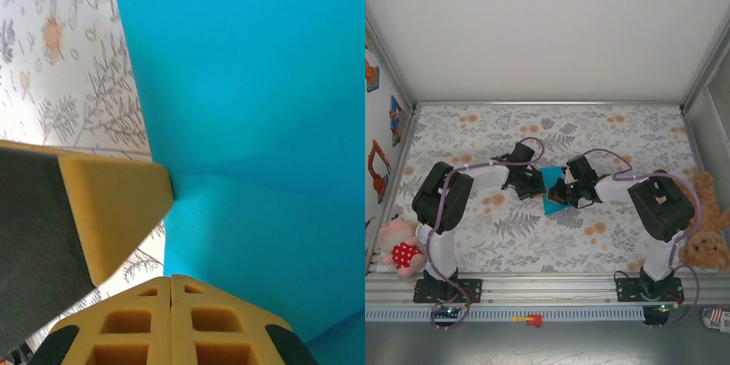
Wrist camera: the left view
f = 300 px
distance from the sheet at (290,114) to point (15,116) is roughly 190 millimetres
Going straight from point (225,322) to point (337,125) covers 52 millimetres.
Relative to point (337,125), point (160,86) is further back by 33 millimetres.
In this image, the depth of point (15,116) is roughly 197 millimetres.
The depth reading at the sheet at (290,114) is 70 millimetres.
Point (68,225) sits 73 millimetres from the camera.
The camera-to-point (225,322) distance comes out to 74 millimetres.
